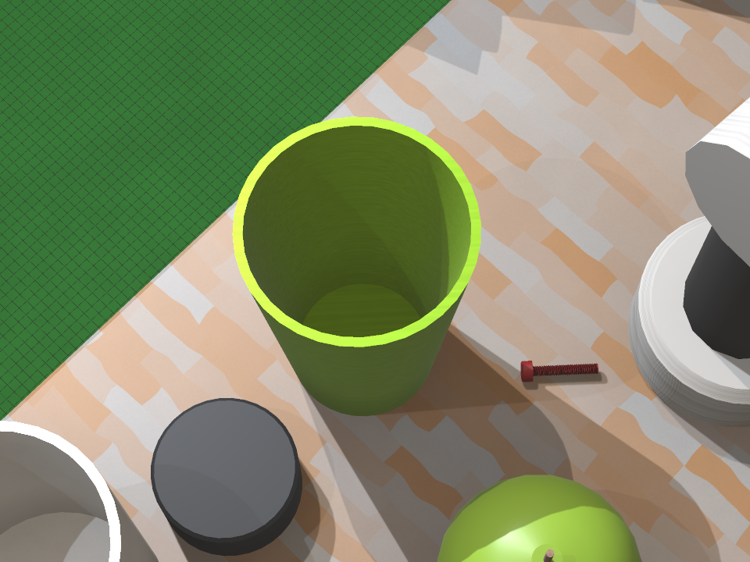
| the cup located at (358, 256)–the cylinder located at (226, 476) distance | 4 inches. |
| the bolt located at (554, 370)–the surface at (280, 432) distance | 4 inches. |
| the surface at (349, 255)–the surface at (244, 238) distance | 4 inches. |
